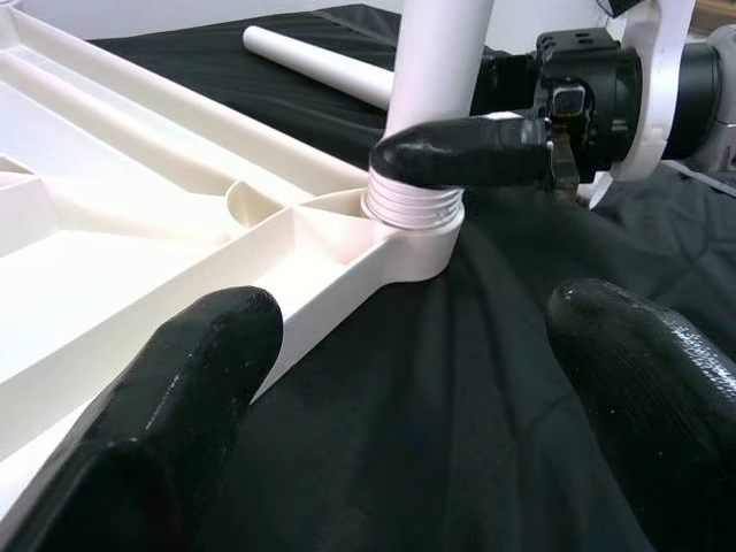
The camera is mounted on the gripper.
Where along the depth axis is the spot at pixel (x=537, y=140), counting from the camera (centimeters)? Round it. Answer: 17cm
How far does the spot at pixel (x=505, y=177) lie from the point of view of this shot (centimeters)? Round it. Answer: 18cm
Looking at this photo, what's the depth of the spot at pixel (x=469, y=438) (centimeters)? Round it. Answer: 16cm
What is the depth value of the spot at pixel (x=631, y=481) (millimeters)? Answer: 71mm
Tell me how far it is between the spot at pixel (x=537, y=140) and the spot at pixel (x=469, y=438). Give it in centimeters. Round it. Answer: 11cm
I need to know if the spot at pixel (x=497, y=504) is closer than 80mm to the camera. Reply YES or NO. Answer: NO
